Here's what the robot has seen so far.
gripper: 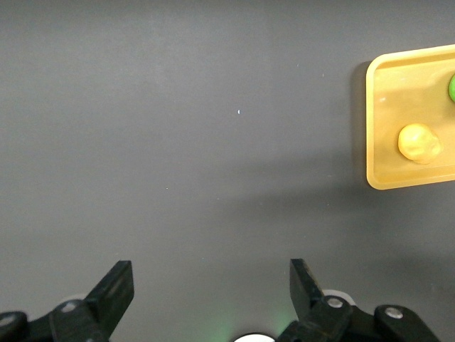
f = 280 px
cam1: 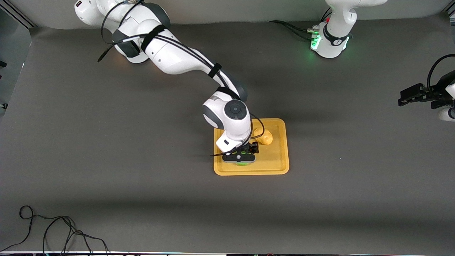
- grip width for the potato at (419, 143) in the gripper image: 8.3 cm
